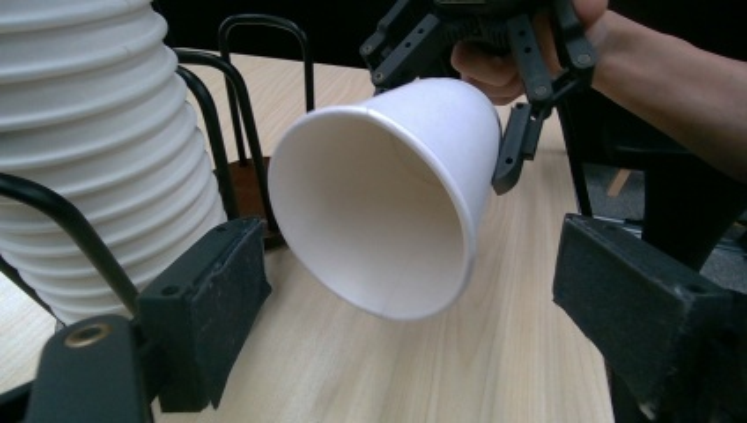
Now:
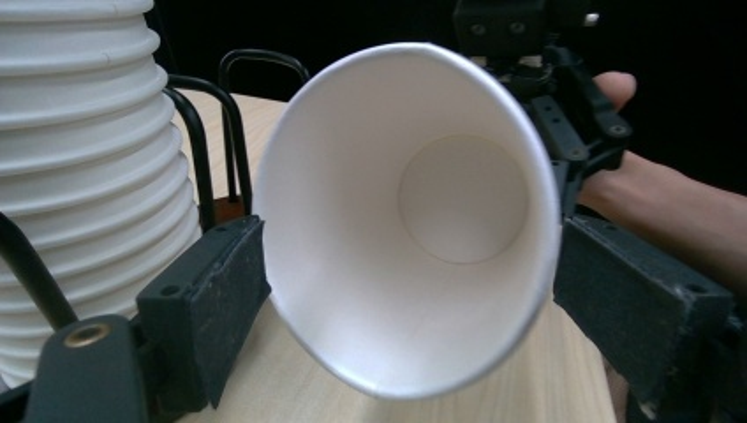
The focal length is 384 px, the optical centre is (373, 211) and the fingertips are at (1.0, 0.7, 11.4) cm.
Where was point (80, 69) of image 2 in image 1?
[105, 64]
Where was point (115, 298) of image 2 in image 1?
[154, 262]
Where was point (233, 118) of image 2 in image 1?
[237, 86]
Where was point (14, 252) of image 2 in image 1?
[75, 228]
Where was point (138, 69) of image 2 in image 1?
[153, 55]
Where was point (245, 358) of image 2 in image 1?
[270, 308]
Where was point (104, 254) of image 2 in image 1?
[142, 225]
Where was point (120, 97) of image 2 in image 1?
[141, 85]
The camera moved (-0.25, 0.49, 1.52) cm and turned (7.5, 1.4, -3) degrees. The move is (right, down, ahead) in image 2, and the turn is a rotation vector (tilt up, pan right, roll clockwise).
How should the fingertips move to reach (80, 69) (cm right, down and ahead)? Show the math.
In image 1: (105, 64)
Lens distortion: small
Without the rotation = (105, 64) rotated by (-7.5, -1.4, 3) degrees = (109, 104)
Disparity in y = 104 - 69 = 35 px
Pixels from centre = 104 - 211 = -107 px
Depth = (focal length · move down - pixels from centre · move ahead) / disparity = (384 · 0.49 - (-107) · 1.52) / 35 = (188.16 - (-162.64)) / 35 = 350.8 / 35 = 10.0 cm
Right of the camera = (x - centre x) · depth / focal length = (80 - 373) · 10.0 / 384 = -7.6 cm
Down from the camera = (y - centre y) · depth / focal length = (69 - 211) · 10.0 / 384 = -3.7 cm
From the fingertips = (right, down, depth) - fingertips = (-7.6, -3.7, 10.0) - (1.0, 0.7, 11.4) = (-8.6, -4.4, -1.4) cm
Would closing now pinch that exact spot? no
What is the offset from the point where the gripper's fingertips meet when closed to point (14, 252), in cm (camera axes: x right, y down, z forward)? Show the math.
In image 1: (75, 228)
Lens distortion: small
Without the rotation = (75, 228) rotated by (-7.5, -1.4, 3) degrees = (54, 263)
Disparity in x = 54 - 14 = 40 px
Pixels from centre = 54 - 373 = -319 px
Depth = (focal length · move right - pixels from centre · move ahead) / disparity = (384 · (-0.25) - (-319) · 1.52) / 40 = (-96 - (-484.88)) / 40 = 388.88 / 40 = 9.7 cm
Right of the camera = (x - centre x) · depth / focal length = (14 - 373) · 9.7 / 384 = -9.1 cm
Down from the camera = (y - centre y) · depth / focal length = (252 - 211) · 9.7 / 384 = 1.0 cm
From the fingertips = (right, down, depth) - fingertips = (-9.1, 1.0, 9.7) - (1.0, 0.7, 11.4) = (-10.1, 0.3, -1.7) cm
Would closing now pinch that exact spot? no
